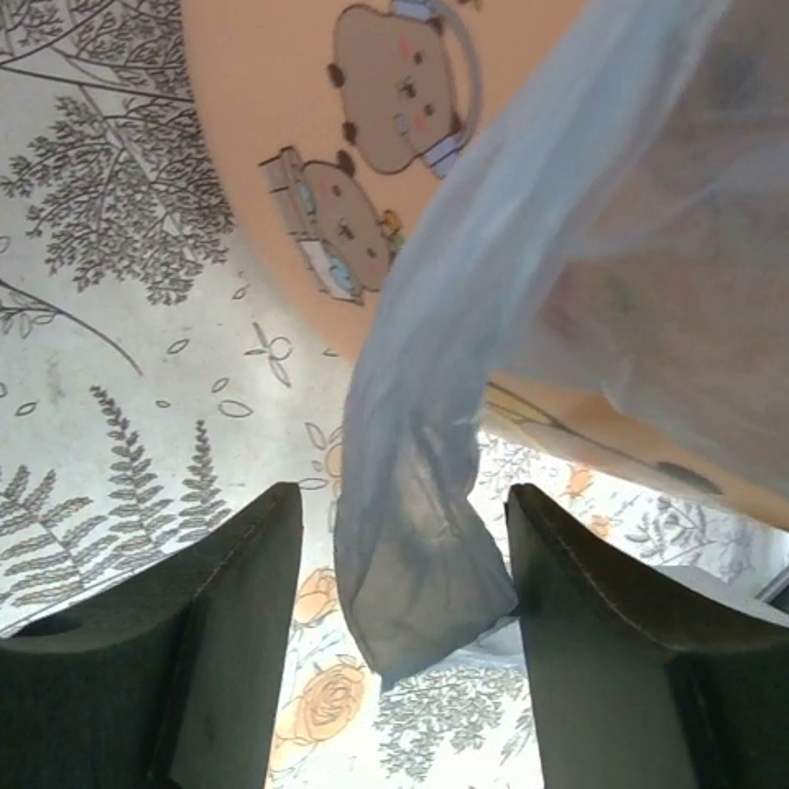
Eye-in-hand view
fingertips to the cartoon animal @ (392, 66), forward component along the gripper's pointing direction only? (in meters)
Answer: ~0.019 meters
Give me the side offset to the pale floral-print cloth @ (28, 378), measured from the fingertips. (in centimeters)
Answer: 8.3 centimeters to the left
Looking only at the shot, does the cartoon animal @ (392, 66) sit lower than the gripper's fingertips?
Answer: No
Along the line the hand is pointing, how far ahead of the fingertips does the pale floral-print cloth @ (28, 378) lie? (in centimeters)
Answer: ~2.0 centimeters
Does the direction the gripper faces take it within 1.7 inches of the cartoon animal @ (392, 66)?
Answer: No
